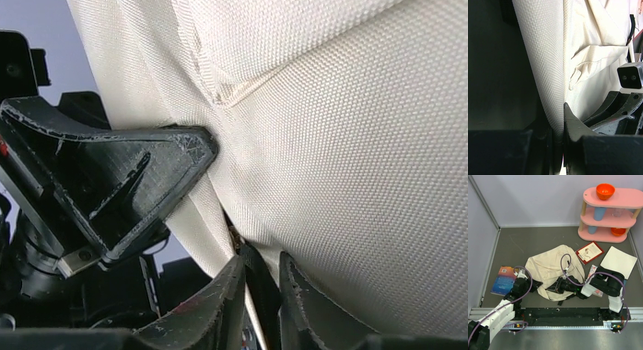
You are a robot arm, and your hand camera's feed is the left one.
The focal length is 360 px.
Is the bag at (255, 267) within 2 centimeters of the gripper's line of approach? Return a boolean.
true
